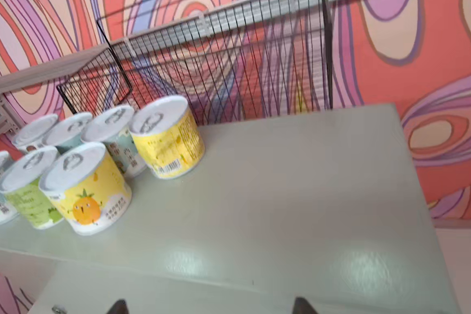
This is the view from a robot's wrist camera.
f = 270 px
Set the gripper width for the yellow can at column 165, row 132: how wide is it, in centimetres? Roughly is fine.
7 cm
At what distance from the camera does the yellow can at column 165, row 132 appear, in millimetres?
292 mm
